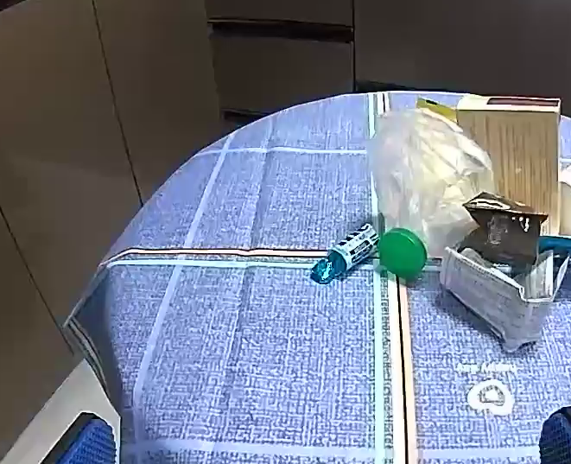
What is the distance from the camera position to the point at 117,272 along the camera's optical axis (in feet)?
1.309

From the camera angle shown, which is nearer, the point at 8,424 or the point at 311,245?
the point at 311,245

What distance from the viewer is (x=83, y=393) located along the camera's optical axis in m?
0.987

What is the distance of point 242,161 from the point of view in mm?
517

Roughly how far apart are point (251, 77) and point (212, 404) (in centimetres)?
98.5

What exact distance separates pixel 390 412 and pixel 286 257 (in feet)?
0.501

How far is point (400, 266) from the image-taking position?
1.204 ft

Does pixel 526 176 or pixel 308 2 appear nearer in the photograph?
pixel 526 176

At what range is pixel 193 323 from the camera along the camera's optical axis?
13.86 inches

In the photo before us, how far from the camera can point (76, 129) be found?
88.5cm

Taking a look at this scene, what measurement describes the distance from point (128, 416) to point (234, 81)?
39.68 inches

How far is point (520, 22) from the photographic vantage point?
2.706 feet

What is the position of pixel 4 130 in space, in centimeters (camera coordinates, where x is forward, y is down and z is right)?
(74.4, -16.6, -44.3)

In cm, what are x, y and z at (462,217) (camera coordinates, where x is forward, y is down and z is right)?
(33.5, -1.1, 11.5)

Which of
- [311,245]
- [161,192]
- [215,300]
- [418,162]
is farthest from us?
[161,192]

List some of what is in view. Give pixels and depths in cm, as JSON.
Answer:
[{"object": "small blue-teal tube", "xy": [343, 254], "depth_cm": 36.9}, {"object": "folded newspaper tray", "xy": [497, 289], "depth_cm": 31.0}]

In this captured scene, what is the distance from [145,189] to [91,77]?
0.959 ft

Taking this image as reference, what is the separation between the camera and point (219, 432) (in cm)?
28.3
